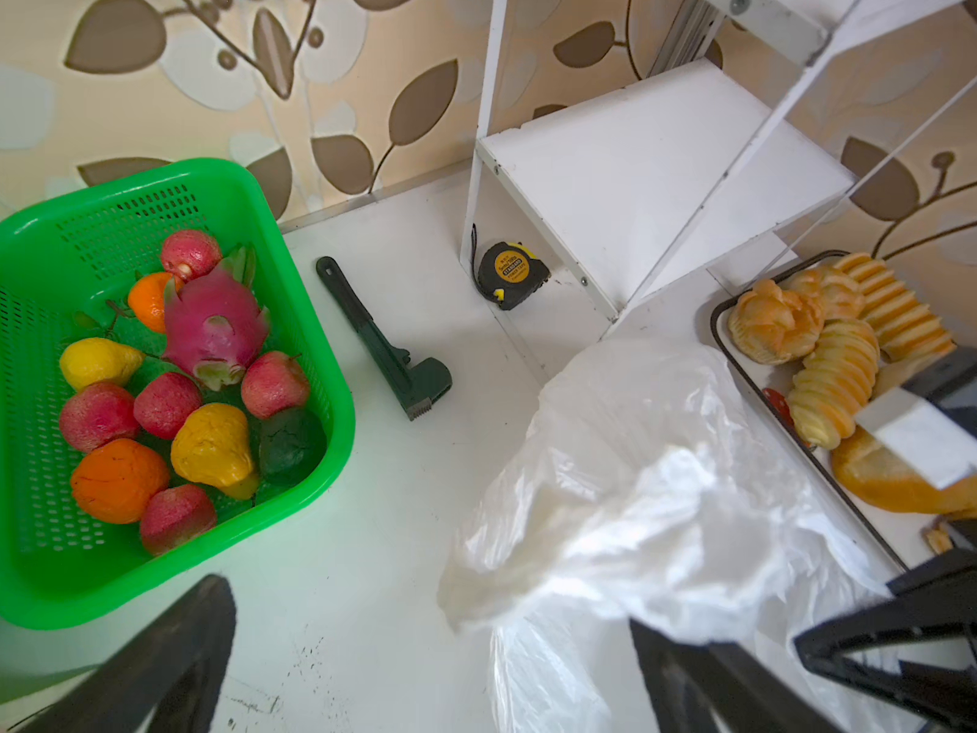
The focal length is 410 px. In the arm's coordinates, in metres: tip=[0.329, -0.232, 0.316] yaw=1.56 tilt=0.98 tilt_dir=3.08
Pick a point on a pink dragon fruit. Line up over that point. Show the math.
Pink dragon fruit: pixel (214, 324)
Going straight down, the gripper lands at: (408, 612)
Offset right in the image ≈ -0.176 m
Offset up in the image ≈ 0.207 m
Image right, in the arm's axes = (cos(yaw), sin(yaw)) = (cos(1.56), sin(1.56)) = (0.011, 1.000)
Image up, in the arm's axes = (-sin(yaw), cos(yaw)) = (-1.000, 0.011)
Move = offset right · image right + offset up · image up = -0.176 · (0.011, 1.000) + 0.207 · (-1.000, 0.011) = (-0.209, -0.174) m
New position = tip + move = (0.329, -0.232) + (-0.209, -0.174) = (0.120, -0.406) m
Length of the move = √((-0.209)² + (-0.174)²) = 0.272 m
Already lined up (within 0.02 m)? 0.272 ≥ 0.02, so no
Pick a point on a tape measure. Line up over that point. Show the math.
Tape measure: pixel (512, 272)
Going straight down, the gripper lands at: (408, 612)
Offset right in the image ≈ 0.113 m
Offset up in the image ≈ 0.318 m
Image right, in the arm's axes = (cos(yaw), sin(yaw)) = (cos(1.56), sin(1.56)) = (0.011, 1.000)
Image up, in the arm's axes = (-sin(yaw), cos(yaw)) = (-1.000, 0.011)
Move = offset right · image right + offset up · image up = 0.113 · (0.011, 1.000) + 0.318 · (-1.000, 0.011) = (-0.317, 0.116) m
New position = tip + move = (0.329, -0.232) + (-0.317, 0.116) = (0.012, -0.116) m
Length of the move = √((-0.317)² + 0.116²) = 0.338 m
Already lined up (within 0.02 m)? 0.338 ≥ 0.02, so no
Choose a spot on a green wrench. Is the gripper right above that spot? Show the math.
Green wrench: pixel (382, 349)
Going straight down, the gripper lands at: (408, 612)
Offset right in the image ≈ -0.034 m
Offset up in the image ≈ 0.235 m
Image right, in the arm's axes = (cos(yaw), sin(yaw)) = (cos(1.56), sin(1.56)) = (0.011, 1.000)
Image up, in the arm's axes = (-sin(yaw), cos(yaw)) = (-1.000, 0.011)
Move = offset right · image right + offset up · image up = -0.034 · (0.011, 1.000) + 0.235 · (-1.000, 0.011) = (-0.235, -0.031) m
New position = tip + move = (0.329, -0.232) + (-0.235, -0.031) = (0.094, -0.263) m
Length of the move = √((-0.235)² + (-0.031)²) = 0.237 m
Lined up (within 0.02 m)? 0.237 ≥ 0.02, so no
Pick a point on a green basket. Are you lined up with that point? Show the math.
Green basket: pixel (318, 355)
Going straight down, the gripper lands at: (408, 612)
Offset right in the image ≈ -0.082 m
Offset up in the image ≈ 0.178 m
Image right, in the arm's axes = (cos(yaw), sin(yaw)) = (cos(1.56), sin(1.56)) = (0.011, 1.000)
Image up, in the arm's axes = (-sin(yaw), cos(yaw)) = (-1.000, 0.011)
Move = offset right · image right + offset up · image up = -0.082 · (0.011, 1.000) + 0.178 · (-1.000, 0.011) = (-0.179, -0.080) m
New position = tip + move = (0.329, -0.232) + (-0.179, -0.080) = (0.150, -0.312) m
Length of the move = √((-0.179)² + (-0.080)²) = 0.196 m
Lined up (within 0.02 m)? 0.196 ≥ 0.02, so no
